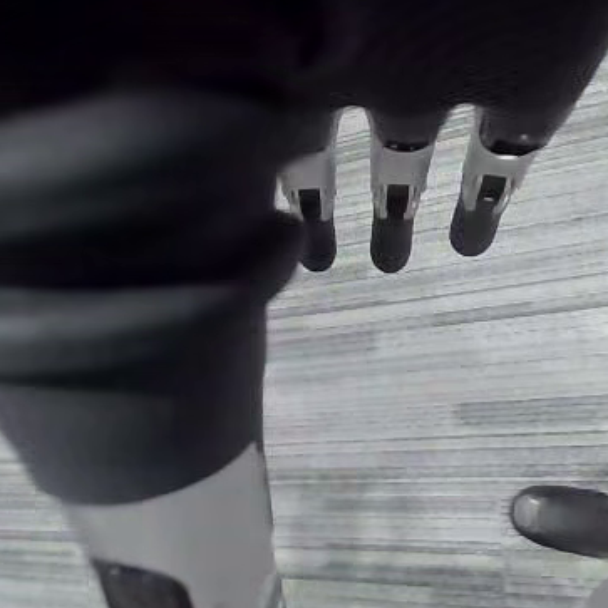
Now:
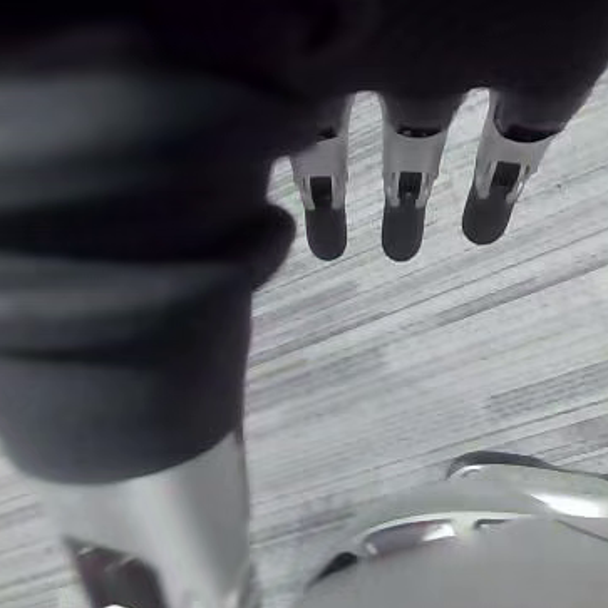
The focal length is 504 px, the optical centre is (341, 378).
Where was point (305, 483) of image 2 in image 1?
[276, 438]
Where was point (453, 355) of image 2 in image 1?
[436, 357]
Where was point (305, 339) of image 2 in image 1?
[310, 308]
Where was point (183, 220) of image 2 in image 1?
on the gripper
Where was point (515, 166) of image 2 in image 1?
moved
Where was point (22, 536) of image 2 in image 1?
hidden
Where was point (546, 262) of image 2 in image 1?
[546, 290]
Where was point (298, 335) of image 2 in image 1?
[305, 303]
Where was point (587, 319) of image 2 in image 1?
[567, 353]
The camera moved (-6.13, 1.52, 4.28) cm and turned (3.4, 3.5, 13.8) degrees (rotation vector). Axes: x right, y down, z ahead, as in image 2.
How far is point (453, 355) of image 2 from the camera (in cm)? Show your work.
Same point in image 1: (436, 357)
Lens distortion: small
With the camera's turn undone = (436, 357) rotated by (-3.4, -3.5, -13.8) degrees = (401, 369)
Disparity in x = 401 - 453 = -52 px
Pixels from centre = 401 - 341 = 60 px
Depth = (focal length * move right - pixels from centre * move ahead) / disparity = (504 * (-6.13) - 60 * 4.28) / (-52) = (-3089.52 - 256.8) / (-52) = -3346.32 / (-52) = 64.4 cm
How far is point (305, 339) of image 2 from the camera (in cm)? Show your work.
Same point in image 1: (310, 308)
Lens distortion: small
With the camera's turn undone = (310, 308) rotated by (-3.4, -3.5, -13.8) degrees = (267, 351)
Disparity in x = 267 - 305 = -38 px
Pixels from centre = 267 - 341 = -74 px
Depth = (focal length * move right - pixels from centre * move ahead) / disparity = (504 * (-6.13) - (-74) * 4.28) / (-38) = (-3089.52 - (-316.72)) / (-38) = -2772.8 / (-38) = 73.0 cm
